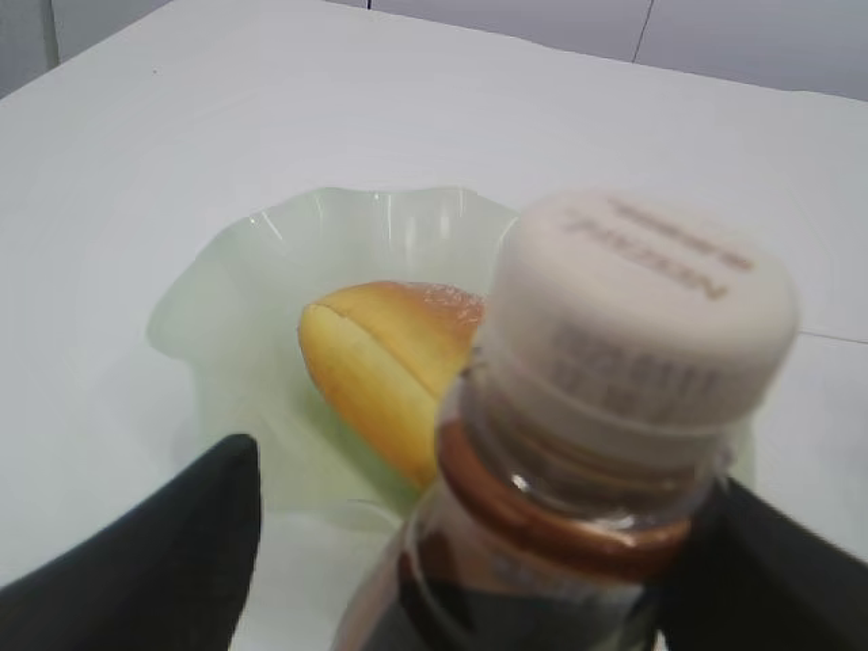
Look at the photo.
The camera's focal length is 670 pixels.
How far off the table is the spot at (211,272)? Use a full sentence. Relative to the table, the height of the spot at (211,272) is 0.057 metres.
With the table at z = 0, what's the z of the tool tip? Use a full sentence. The tool tip's height over the table is 0.112 metres.
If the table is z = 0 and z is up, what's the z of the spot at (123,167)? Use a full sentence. The spot at (123,167) is 0.000 metres above the table.
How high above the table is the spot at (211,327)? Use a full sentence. Measured up from the table, the spot at (211,327) is at 0.051 metres.
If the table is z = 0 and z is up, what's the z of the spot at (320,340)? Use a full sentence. Relative to the table, the height of the spot at (320,340) is 0.045 metres.
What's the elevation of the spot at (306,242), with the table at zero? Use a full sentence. Measured up from the table, the spot at (306,242) is at 0.047 metres.
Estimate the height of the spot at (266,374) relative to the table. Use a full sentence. The spot at (266,374) is 0.031 metres above the table.
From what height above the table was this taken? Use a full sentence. The camera is 0.206 metres above the table.
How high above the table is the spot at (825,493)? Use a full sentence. The spot at (825,493) is 0.000 metres above the table.
